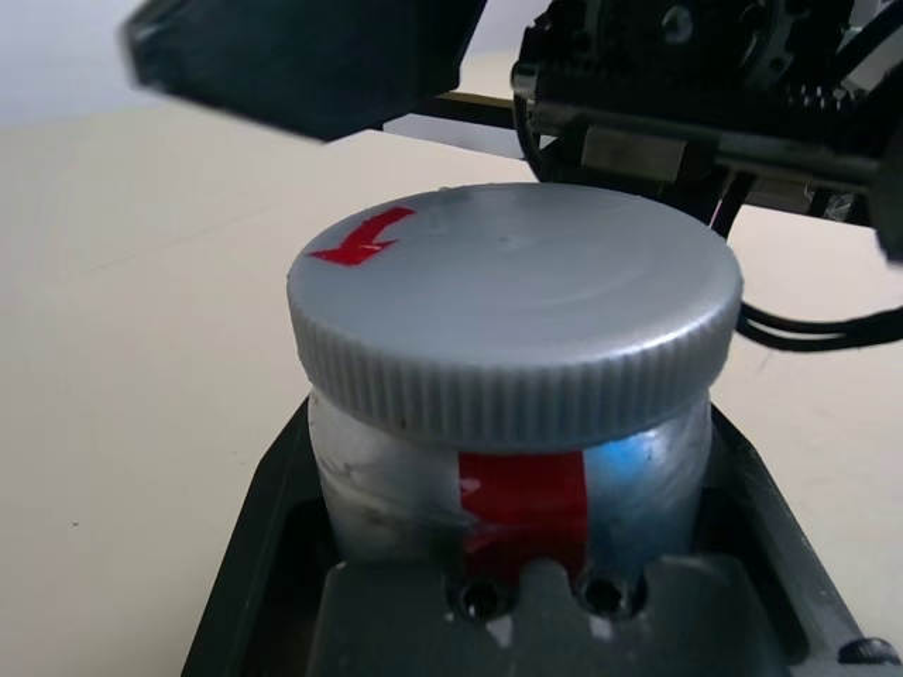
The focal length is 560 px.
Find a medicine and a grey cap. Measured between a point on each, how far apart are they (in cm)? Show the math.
Medicine: at (512, 346), depth ≈ 6.2 cm
Grey cap: at (515, 316), depth ≈ 6.6 cm
Gap in the image plane ≈ 0.4 cm
Depth gap = 6.6 - 6.2 = 0.4 cm
Straight-line distance = sqrt(gap in the image plane^2 + depth gap^2) = sqrt(0.4^2 + 0.4^2) = 0.6 cm
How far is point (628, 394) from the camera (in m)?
0.064
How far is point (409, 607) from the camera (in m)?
0.061
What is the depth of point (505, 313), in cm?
6.7
